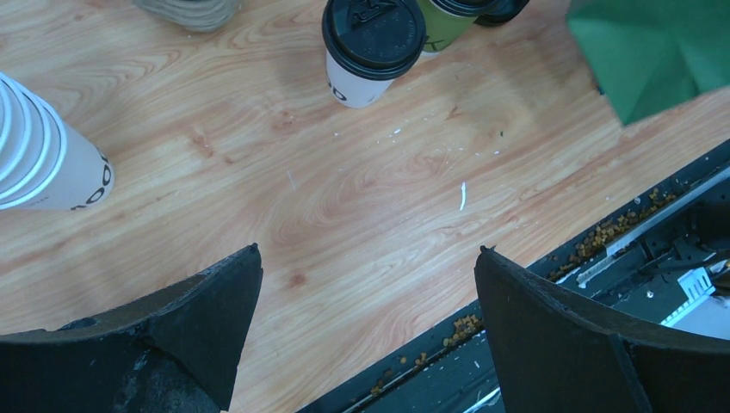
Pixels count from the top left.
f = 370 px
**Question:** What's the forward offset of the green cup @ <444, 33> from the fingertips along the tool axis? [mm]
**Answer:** About 307 mm.

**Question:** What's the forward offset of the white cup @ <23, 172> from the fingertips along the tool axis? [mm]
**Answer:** About 81 mm.

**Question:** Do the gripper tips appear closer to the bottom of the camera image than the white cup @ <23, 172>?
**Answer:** Yes.

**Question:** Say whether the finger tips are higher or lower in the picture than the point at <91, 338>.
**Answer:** Higher.

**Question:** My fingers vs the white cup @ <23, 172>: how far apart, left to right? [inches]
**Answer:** 8.5 in to the left.

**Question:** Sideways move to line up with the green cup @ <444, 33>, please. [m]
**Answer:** 0.076 m to the right.

